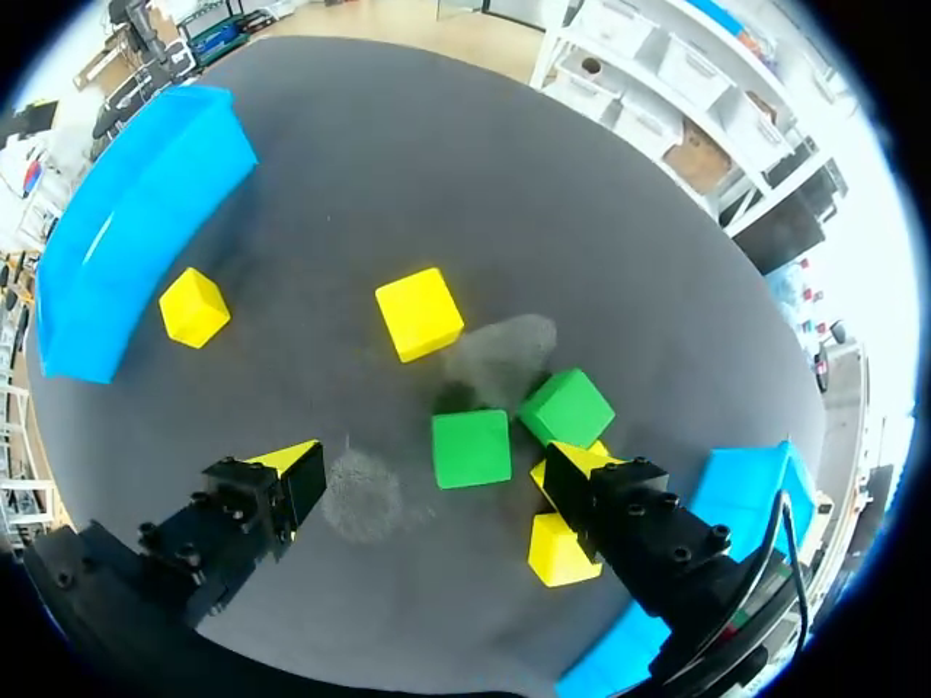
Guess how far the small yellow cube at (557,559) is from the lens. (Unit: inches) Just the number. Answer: 4.0
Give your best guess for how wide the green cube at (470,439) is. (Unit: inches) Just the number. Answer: 1.1
